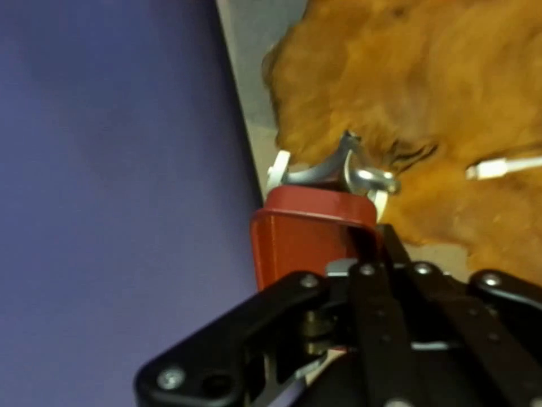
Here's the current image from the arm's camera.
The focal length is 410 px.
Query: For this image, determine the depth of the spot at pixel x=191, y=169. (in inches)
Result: 12.5
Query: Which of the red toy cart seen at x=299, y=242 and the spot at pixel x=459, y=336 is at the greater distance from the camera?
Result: red toy cart seen at x=299, y=242
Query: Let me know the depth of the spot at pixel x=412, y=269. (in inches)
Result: 4.9
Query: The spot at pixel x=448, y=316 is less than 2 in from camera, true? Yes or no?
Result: no
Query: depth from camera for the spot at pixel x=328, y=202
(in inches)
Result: 5.8
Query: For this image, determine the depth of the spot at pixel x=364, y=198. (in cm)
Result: 15.3
